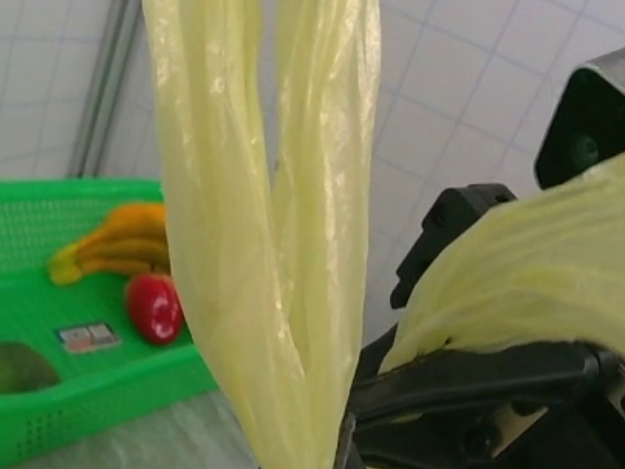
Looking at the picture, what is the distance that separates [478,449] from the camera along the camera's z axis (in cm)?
17.5

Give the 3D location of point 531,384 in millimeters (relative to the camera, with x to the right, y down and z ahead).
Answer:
(53, 36, 147)

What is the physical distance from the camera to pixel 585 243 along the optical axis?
0.110 meters

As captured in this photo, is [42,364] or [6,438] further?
[42,364]

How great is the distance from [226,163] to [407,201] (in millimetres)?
696

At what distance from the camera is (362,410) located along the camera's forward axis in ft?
0.456

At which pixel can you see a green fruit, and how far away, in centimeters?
[10, 367], 40.4 centimeters

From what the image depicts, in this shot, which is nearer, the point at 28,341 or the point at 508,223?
the point at 508,223

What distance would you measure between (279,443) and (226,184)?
0.110ft

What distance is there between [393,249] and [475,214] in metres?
0.602

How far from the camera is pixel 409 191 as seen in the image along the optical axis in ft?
2.491

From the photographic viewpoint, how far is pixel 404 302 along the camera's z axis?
0.225m

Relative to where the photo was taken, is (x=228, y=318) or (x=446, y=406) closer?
(x=228, y=318)

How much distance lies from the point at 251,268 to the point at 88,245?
56.7 cm

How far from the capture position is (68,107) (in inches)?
31.32

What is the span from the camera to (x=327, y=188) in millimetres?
87

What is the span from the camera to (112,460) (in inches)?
17.57

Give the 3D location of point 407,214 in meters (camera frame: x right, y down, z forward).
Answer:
(0.119, -0.025, 0.767)
